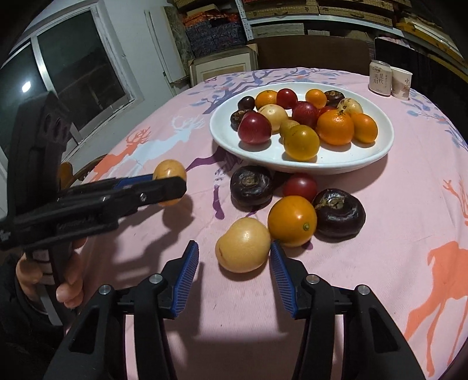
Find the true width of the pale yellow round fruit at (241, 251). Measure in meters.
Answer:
0.040 m.
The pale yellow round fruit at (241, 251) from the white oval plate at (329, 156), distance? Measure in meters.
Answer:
0.143 m.
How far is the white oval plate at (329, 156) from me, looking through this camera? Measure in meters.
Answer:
0.176 m.
